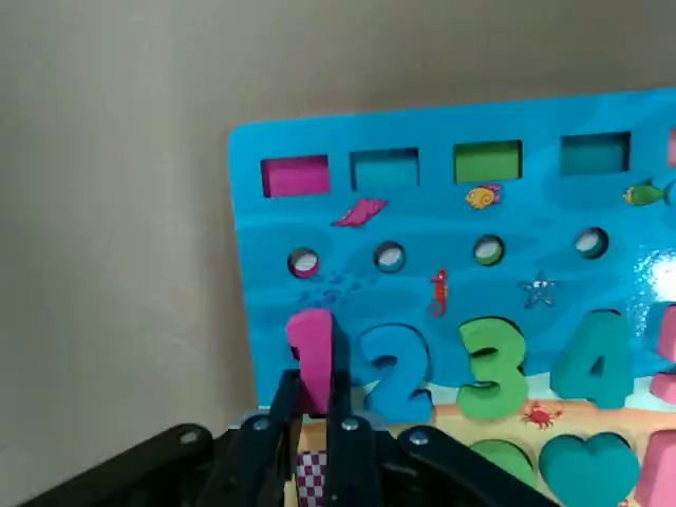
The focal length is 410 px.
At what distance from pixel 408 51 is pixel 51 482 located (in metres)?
0.24

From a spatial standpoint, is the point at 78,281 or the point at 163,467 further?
the point at 78,281

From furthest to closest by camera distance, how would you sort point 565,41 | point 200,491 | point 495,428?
1. point 495,428
2. point 565,41
3. point 200,491

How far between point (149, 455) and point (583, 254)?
157 millimetres

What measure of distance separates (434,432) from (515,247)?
0.269 feet

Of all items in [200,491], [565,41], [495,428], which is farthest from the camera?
[495,428]

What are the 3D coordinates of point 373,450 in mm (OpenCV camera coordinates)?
(8, 46, 97)

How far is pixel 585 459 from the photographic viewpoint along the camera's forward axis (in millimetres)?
161

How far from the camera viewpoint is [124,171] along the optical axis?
6.24 inches

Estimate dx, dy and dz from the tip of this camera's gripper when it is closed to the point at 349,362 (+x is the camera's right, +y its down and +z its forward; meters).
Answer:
(0.012, -0.010, 0.007)

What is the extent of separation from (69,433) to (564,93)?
24.7 centimetres

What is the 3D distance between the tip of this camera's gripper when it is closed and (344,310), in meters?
0.03

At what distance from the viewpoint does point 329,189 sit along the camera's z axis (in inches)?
6.03

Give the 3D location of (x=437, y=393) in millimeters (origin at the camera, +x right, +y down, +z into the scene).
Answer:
(39, 54, 164)

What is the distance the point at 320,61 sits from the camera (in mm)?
149

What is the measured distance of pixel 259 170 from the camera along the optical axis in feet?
0.49

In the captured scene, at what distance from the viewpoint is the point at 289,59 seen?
0.15m

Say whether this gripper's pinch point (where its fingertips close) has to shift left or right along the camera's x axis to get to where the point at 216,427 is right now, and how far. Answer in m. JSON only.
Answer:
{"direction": "left", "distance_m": 0.046}

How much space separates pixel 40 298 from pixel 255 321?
92 millimetres

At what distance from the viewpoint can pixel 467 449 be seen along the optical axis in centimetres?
9.8

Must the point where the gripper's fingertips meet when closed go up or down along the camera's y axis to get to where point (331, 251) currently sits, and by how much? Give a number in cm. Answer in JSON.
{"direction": "up", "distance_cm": 5.3}

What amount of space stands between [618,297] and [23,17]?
0.24 metres

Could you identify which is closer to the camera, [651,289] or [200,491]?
[200,491]

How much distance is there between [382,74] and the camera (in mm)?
149

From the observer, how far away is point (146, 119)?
154 millimetres

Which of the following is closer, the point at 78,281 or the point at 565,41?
the point at 565,41

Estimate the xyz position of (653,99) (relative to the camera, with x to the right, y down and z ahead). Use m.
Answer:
(0.110, -0.056, 0.143)
